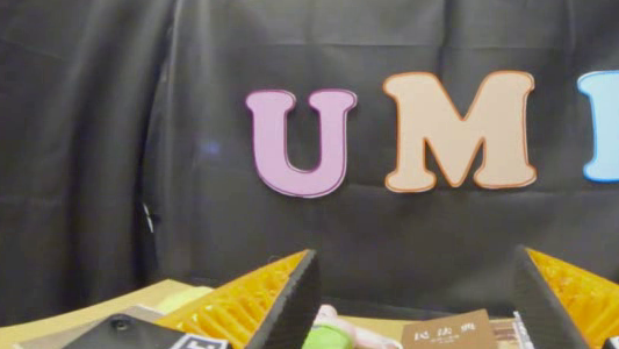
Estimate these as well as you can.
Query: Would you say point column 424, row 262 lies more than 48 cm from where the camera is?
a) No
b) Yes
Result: b
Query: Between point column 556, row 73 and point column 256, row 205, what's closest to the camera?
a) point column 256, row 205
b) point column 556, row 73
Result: b
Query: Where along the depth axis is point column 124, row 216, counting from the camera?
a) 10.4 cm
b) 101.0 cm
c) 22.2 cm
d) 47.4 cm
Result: b
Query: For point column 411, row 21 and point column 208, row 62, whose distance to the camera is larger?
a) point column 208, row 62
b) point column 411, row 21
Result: a
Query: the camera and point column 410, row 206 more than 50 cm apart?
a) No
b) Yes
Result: b
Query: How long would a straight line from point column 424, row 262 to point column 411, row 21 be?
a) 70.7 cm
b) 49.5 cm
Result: a
